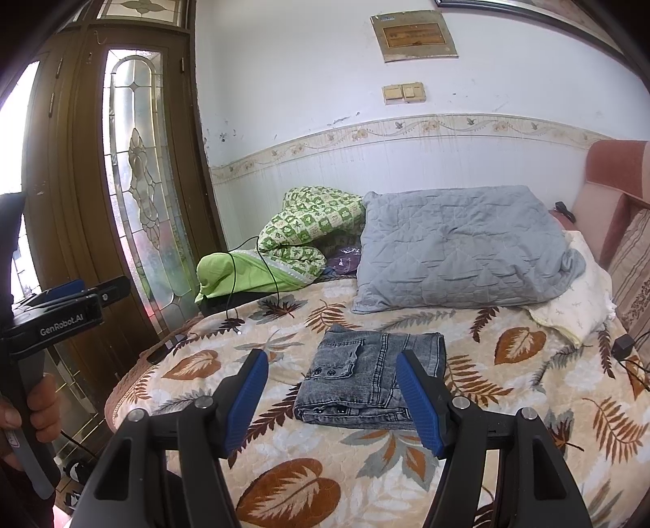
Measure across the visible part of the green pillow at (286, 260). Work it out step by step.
True span ≈ 23.7 cm
Edge pixels: (262, 229), (306, 285)
Apparent span = √((306 - 262)² + (285 - 229)²) = 71 px
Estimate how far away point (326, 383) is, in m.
0.37
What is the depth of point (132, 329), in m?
0.79
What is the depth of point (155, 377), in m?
0.47
